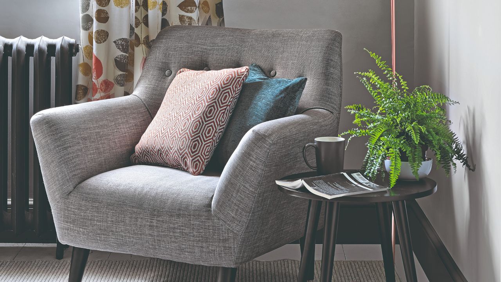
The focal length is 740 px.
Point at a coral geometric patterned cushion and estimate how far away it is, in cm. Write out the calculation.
Position in the image: (190, 119)
Edge pixels: (154, 164), (243, 67)
Size in the image = sqrt((243 - 154)^2 + (164 - 67)^2) = 132 px
Real size ≈ 49.1 cm
Distance = focal length * real size / size in the image = 740 * 49.1 / 132 = 275.3 cm
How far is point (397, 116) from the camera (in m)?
2.33
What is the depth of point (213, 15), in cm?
349.8
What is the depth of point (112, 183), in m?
2.54
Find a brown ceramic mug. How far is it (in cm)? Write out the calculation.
Position in the image: (327, 154)
Edge pixels: (316, 170), (338, 137)
Size in the image = sqrt((338 - 316)^2 + (170 - 137)^2) = 40 px
Real size ≈ 12.9 cm
Distance = focal length * real size / size in the image = 740 * 12.9 / 40 = 238.7 cm
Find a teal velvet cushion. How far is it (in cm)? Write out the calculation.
Position in the image: (258, 108)
Edge pixels: (213, 158), (298, 78)
Size in the image = sqrt((298 - 213)^2 + (158 - 78)^2) = 117 px
Real size ≈ 43.9 cm
Distance = focal length * real size / size in the image = 740 * 43.9 / 117 = 277.7 cm
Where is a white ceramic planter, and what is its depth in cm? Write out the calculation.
Position in the image: (409, 171)
Edge pixels: (386, 169), (431, 169)
Size in the image = 431 - 386 = 45 px
Real size ≈ 14.2 cm
Distance = focal length * real size / size in the image = 740 * 14.2 / 45 = 233.5 cm
